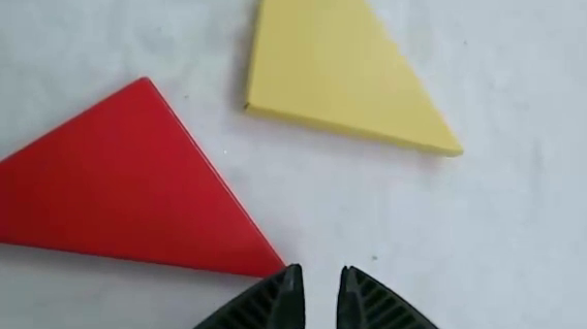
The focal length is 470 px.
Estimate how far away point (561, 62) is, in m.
0.171
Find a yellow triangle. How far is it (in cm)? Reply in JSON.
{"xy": [327, 69], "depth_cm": 13.8}
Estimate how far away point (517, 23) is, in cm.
16.7
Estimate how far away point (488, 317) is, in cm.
16.2
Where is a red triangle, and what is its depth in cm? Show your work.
Location: (116, 184)
Endpoints: (135, 259), (158, 92)
Span in the image = sqrt((158 - 135)**2 + (259 - 92)**2) = 169 px
Real span ~ 4.5 cm
Distance from the camera = focal length * real span / span in the image = 470 * 4.5 / 169 = 12.5 cm
